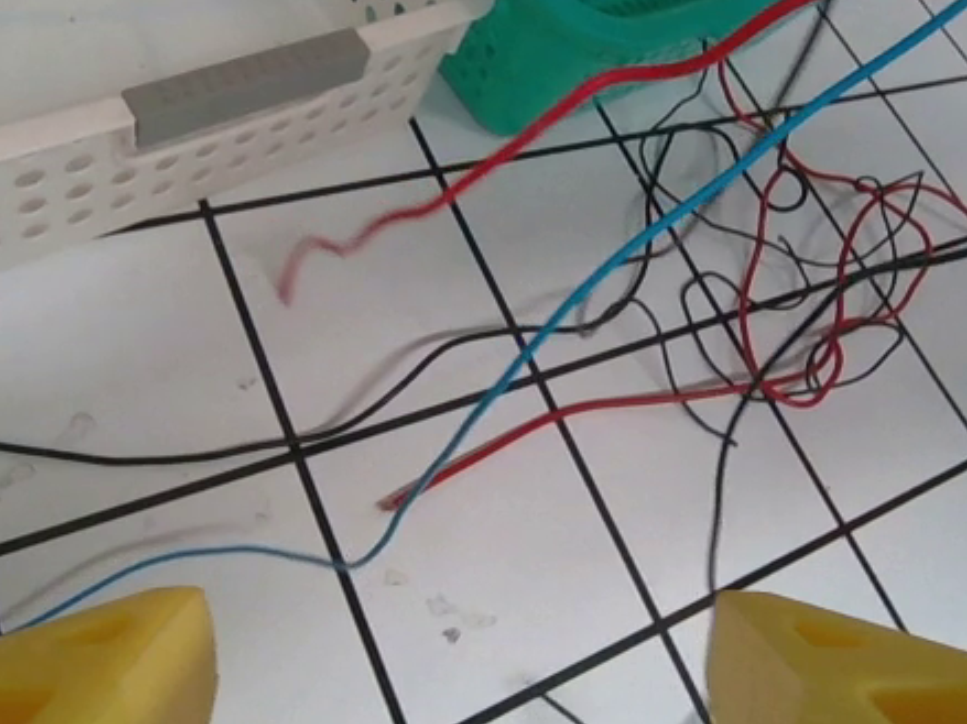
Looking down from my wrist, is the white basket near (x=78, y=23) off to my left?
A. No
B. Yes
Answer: B
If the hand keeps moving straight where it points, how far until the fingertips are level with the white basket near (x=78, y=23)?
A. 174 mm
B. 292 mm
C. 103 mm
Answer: B
